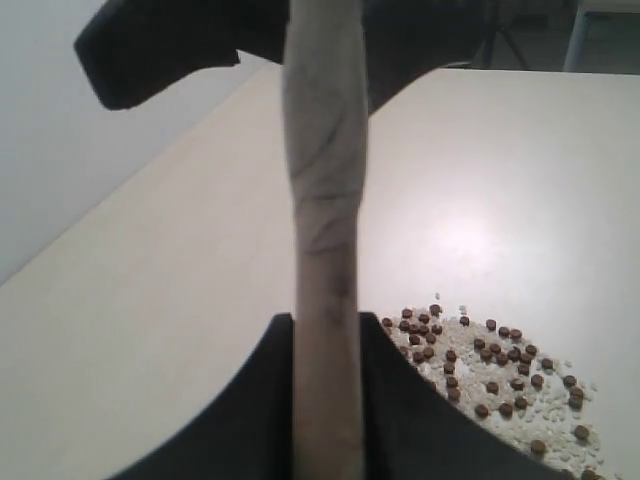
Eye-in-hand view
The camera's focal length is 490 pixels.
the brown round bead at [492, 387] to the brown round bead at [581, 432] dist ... 5 centimetres
